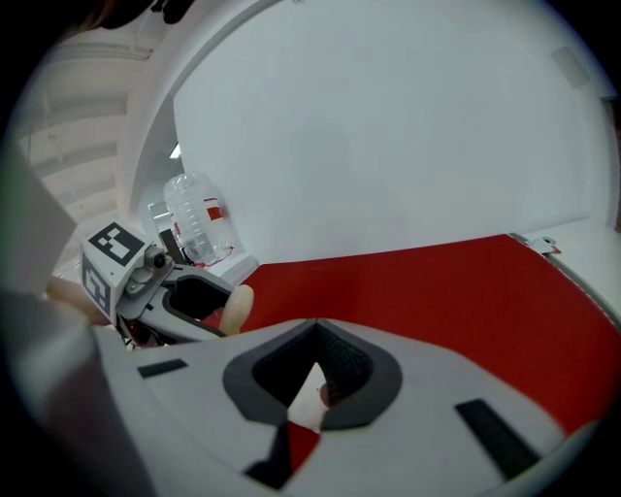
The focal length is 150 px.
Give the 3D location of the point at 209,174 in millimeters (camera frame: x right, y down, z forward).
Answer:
(-561, -393, 651)

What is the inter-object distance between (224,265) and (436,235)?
0.890 m

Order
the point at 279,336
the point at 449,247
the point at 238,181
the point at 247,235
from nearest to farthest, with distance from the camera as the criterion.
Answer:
the point at 279,336, the point at 449,247, the point at 238,181, the point at 247,235

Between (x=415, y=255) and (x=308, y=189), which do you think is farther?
(x=308, y=189)

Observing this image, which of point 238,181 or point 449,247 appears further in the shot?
point 238,181

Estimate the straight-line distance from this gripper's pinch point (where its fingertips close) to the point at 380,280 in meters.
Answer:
0.356

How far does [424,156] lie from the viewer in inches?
14.03

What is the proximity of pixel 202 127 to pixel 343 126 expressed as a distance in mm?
760

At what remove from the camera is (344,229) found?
0.544 metres

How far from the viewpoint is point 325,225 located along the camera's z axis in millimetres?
563

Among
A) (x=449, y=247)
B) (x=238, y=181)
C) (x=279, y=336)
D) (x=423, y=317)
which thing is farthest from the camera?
(x=238, y=181)

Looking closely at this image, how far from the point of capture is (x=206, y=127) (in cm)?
54.6

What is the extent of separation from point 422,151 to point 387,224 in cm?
27.2

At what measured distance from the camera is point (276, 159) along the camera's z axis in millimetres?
519

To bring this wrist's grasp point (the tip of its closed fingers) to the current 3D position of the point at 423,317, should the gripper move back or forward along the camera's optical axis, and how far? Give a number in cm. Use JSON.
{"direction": "forward", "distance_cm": 13.6}

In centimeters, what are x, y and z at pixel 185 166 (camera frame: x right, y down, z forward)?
(-80.8, -51.2, 69.2)

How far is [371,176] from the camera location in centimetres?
44.1

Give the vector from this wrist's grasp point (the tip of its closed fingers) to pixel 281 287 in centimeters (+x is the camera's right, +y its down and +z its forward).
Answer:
(-10.4, 9.5, 40.4)

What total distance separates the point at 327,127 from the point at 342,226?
1.174 ft

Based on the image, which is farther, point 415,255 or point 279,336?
point 415,255

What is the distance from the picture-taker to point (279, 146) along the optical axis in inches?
19.35

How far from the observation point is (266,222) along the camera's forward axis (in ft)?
2.124

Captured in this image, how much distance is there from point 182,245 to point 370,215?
2.658 feet

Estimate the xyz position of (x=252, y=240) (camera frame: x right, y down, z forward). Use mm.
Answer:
(-305, -33, 716)

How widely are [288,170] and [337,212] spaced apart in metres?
0.246

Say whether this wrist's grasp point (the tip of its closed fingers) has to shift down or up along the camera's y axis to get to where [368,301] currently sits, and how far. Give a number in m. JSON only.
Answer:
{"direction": "down", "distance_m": 0.083}

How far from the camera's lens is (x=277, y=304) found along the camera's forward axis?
1.420ft
